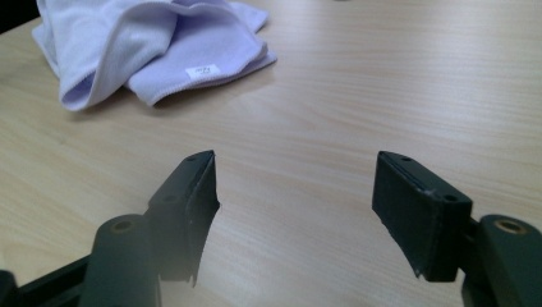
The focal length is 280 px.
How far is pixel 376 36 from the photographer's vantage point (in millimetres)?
299

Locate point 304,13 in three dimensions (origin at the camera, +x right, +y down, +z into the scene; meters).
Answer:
(0.045, -0.185, 0.366)

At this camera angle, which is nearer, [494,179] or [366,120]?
[494,179]

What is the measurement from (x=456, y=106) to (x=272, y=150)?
145 millimetres

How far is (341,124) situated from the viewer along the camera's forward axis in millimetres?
215

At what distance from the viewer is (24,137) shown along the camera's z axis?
263mm

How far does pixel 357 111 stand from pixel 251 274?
0.15m

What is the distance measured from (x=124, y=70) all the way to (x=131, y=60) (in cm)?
1.1

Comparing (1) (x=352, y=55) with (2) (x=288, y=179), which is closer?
(2) (x=288, y=179)

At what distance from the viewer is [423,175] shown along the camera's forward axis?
0.257 ft

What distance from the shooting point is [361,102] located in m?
0.23

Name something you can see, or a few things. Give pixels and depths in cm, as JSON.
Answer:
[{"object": "towel", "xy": [154, 53], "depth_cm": 27.1}]

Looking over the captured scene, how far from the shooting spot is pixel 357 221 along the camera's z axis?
0.16m

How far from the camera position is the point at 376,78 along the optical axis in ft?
0.81

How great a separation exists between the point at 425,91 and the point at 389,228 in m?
0.18

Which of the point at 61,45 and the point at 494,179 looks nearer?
the point at 494,179

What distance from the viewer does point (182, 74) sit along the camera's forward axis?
257 millimetres

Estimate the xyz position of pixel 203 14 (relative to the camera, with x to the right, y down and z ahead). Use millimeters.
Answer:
(-70, -145, 290)
